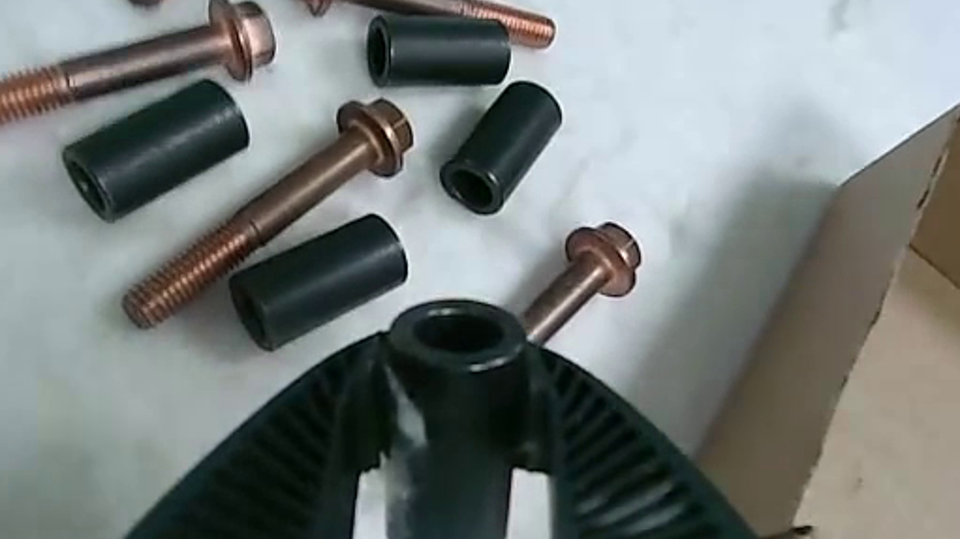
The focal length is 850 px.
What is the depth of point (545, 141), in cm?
22.8
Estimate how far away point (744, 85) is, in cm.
29.2
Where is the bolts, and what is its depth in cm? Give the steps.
Pixel: (273, 211)
Edges: (147, 328), (400, 113)
Size in the image = √((400 - 147)² + (328 - 113)²) = 332 px
True size ≈ 7.5 cm
Depth = focal length · true size / size in the image = 850 · 7.5 / 332 = 19.2 cm
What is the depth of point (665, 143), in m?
0.26
